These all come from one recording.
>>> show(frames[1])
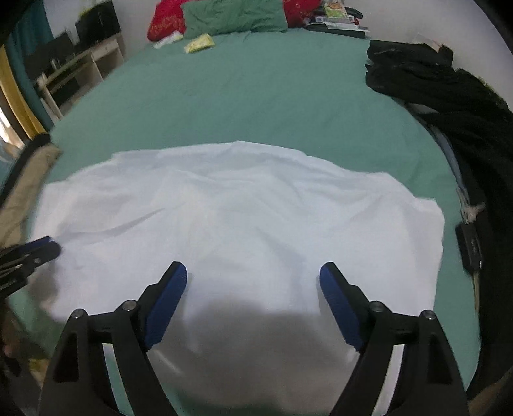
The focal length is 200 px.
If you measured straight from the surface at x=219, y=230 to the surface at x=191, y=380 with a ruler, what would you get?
12.4 centimeters
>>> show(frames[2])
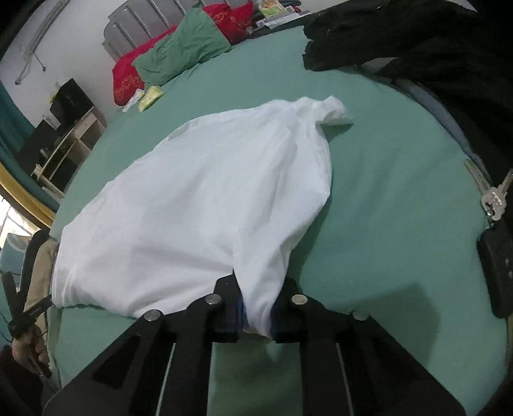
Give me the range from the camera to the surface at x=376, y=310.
8.7 centimeters
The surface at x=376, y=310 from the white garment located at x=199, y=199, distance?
15.0 centimeters
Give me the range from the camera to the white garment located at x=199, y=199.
15.7 centimeters
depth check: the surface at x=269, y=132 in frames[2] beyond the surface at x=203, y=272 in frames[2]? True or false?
true
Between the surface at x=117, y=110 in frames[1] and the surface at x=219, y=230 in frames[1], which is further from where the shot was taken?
the surface at x=117, y=110 in frames[1]
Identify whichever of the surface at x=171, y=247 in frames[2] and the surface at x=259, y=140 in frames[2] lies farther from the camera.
the surface at x=259, y=140 in frames[2]
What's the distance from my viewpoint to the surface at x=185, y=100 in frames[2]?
40.5 centimeters
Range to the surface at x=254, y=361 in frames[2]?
9.8 centimeters
